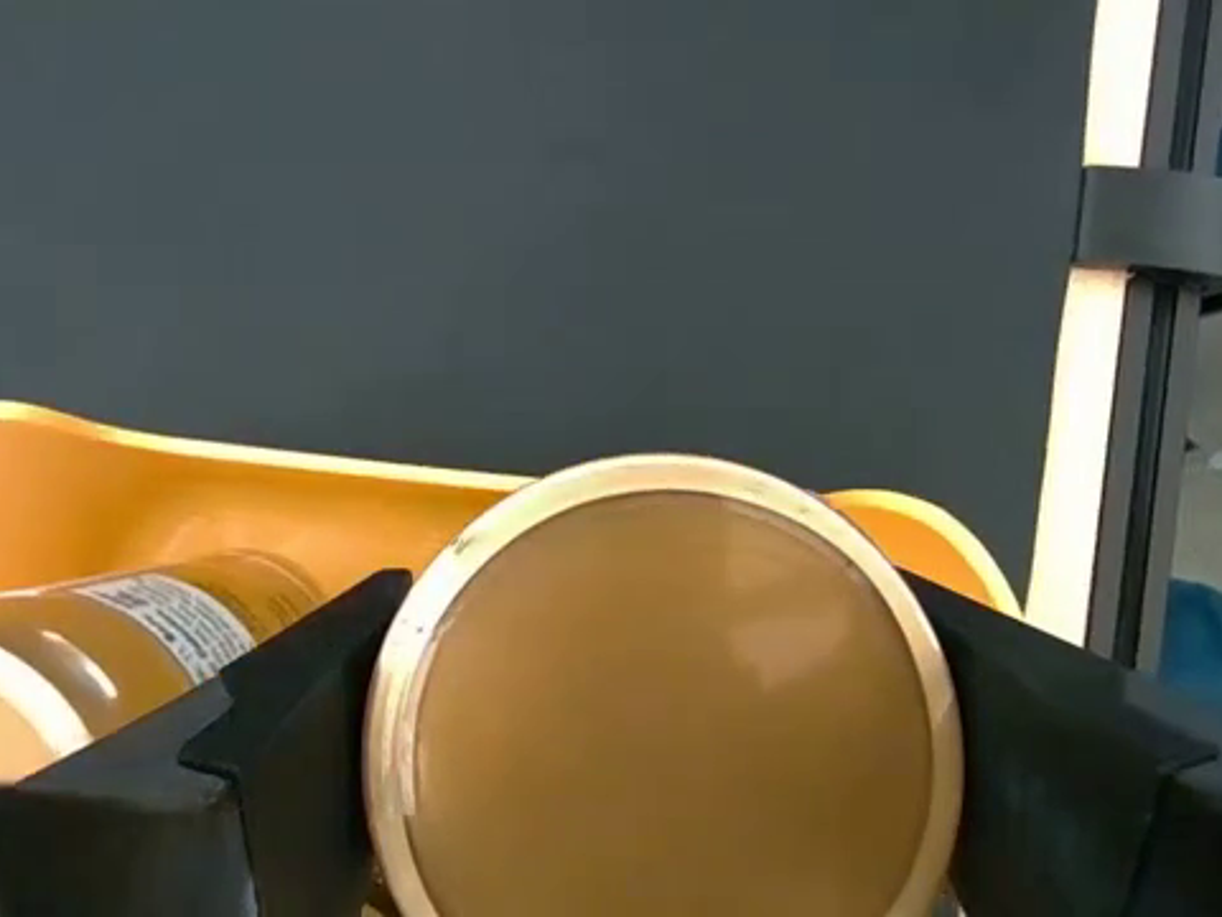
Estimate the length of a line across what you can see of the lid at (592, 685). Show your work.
Physical size ~ 6.2 cm
Endpoints: (374, 687), (947, 684)
Apparent size = sqrt((947 - 374)**2 + (687 - 684)**2) = 573 px
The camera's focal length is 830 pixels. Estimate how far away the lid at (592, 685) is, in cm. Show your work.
Distance from the camera = focal length * physical size / apparent size = 830 * 6.2 / 573 = 9.0 cm
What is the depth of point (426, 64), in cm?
23.0
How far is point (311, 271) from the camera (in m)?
0.23
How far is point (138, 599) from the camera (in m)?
0.15
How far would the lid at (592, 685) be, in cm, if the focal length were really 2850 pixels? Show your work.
Distance from the camera = focal length * physical size / apparent size = 2850 * 6.2 / 573 = 30.8 cm
